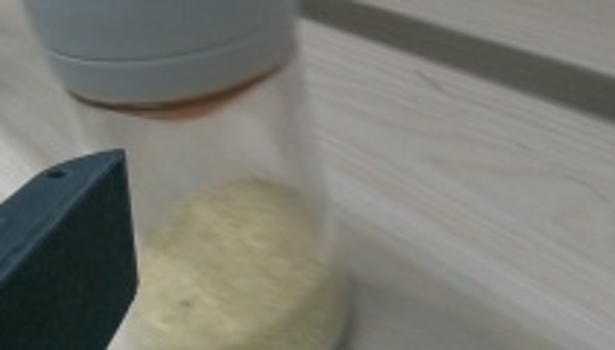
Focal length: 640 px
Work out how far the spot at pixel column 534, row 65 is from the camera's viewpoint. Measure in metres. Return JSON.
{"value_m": 0.29}
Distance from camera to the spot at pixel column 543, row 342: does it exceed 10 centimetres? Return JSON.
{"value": true}
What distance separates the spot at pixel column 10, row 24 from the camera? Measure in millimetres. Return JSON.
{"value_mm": 403}
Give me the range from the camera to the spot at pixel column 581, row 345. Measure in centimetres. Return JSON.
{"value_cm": 17}
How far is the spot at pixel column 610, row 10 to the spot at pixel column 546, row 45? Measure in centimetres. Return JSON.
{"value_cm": 6}
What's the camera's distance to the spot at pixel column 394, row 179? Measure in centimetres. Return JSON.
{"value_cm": 23}
